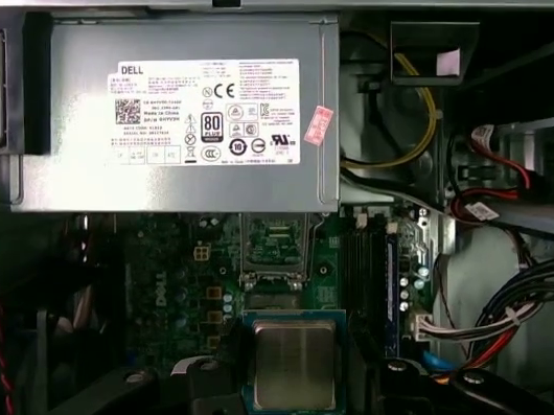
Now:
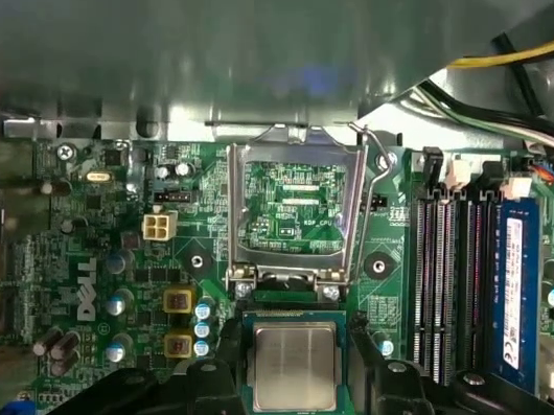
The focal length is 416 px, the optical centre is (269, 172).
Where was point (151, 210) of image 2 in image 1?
[196, 243]
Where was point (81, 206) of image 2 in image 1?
[156, 242]
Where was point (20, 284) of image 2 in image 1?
[123, 286]
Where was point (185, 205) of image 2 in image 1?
[215, 240]
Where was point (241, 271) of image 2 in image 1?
[248, 275]
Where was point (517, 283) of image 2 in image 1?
[391, 277]
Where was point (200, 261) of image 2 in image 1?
[224, 271]
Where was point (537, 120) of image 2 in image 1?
[409, 187]
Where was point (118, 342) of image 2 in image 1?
[180, 317]
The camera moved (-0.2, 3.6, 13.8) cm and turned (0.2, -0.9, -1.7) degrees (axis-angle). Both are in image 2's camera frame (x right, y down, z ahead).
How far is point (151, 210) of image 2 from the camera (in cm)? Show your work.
Match in image 1: (196, 243)
Lens distortion: small
Corrected for the turn = (196, 243) rotated by (-0.2, 0.9, 1.7) degrees = (201, 242)
Disparity in x = 201 - 151 = 50 px
Pixels from centre = 201 - 269 = -68 px
Depth = (focal length × move right - pixels from centre × move ahead) / disparity = (416 × (-0.2) - (-68) × 13.8) / 50 = (-83.2 - (-938.4)) / 50 = 855.2 / 50 = 17.1 cm
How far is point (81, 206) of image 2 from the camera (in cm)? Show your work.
Match in image 1: (156, 242)
Lens distortion: small
Corrected for the turn = (156, 242) rotated by (-0.2, 0.9, 1.7) degrees = (161, 240)
Disparity in x = 161 - 81 = 80 px
Pixels from centre = 161 - 269 = -108 px
Depth = (focal length × move right - pixels from centre × move ahead) / disparity = (416 × (-0.2) - (-108) × 13.8) / 80 = (-83.2 - (-1490.4)) / 80 = 1407.2 / 80 = 17.6 cm
